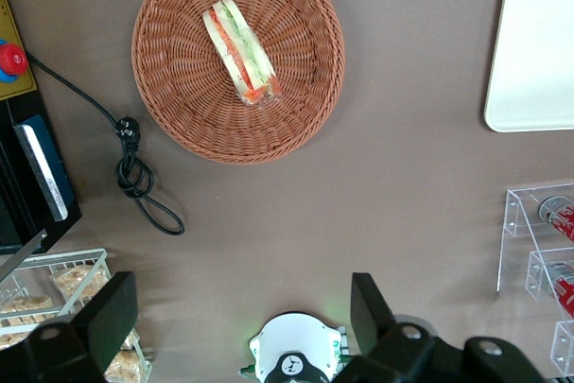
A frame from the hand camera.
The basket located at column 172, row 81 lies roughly 448 mm from the fingertips.
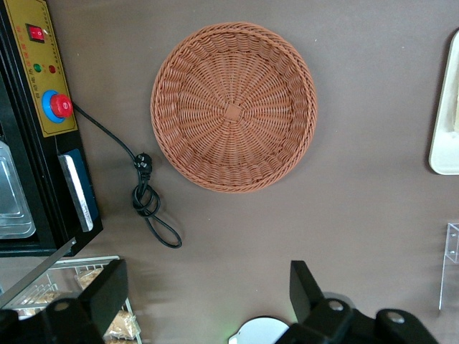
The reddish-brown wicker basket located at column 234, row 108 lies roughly 399 mm from the fingertips.
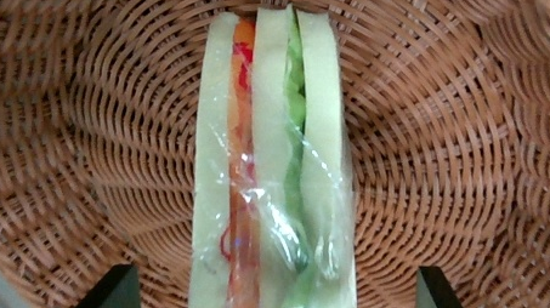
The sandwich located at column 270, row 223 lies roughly 25 mm from the fingertips.
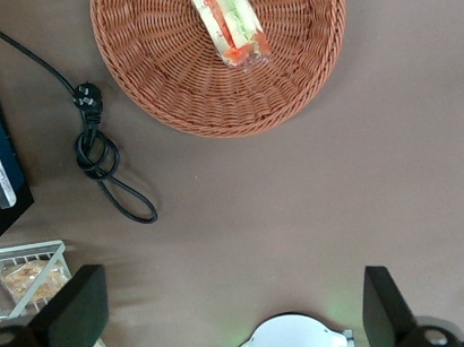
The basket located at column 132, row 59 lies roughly 437 mm from the fingertips.
